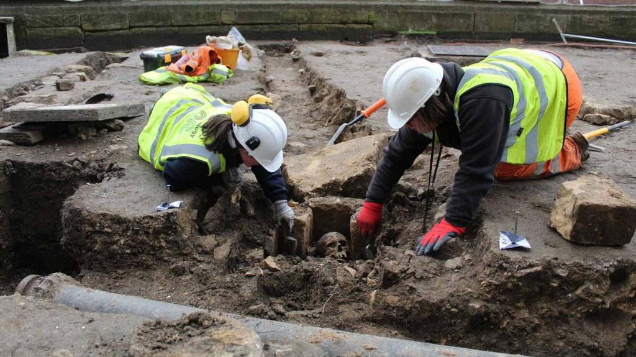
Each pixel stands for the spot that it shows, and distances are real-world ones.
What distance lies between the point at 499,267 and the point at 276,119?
1579 millimetres

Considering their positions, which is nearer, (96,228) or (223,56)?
(96,228)

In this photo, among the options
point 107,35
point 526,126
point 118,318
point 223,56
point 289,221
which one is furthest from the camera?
point 107,35

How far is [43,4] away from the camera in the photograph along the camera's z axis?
31.2 ft

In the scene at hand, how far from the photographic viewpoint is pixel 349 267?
322 cm

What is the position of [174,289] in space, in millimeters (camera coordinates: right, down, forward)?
(-782, 605, 2969)

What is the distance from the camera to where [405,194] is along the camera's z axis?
3721 mm

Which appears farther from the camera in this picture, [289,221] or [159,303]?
[289,221]

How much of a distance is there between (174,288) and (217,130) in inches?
39.0

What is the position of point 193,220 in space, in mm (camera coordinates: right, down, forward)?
(-753, 255, 3299)

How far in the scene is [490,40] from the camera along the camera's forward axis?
10602 millimetres

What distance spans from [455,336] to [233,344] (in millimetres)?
1197

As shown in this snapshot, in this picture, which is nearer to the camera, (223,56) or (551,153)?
(551,153)

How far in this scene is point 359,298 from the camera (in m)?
2.94

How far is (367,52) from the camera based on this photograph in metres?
9.39

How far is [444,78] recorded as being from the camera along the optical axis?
112 inches

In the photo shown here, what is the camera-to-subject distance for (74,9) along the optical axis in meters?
9.52

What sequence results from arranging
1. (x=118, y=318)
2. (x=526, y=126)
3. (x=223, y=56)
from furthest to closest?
(x=223, y=56), (x=526, y=126), (x=118, y=318)

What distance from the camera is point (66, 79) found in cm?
612

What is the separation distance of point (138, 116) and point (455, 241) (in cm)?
322

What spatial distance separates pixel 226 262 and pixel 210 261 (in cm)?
10

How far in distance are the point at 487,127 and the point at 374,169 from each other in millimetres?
1412

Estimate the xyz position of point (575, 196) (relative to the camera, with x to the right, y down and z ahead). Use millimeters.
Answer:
(1265, 89, 2682)
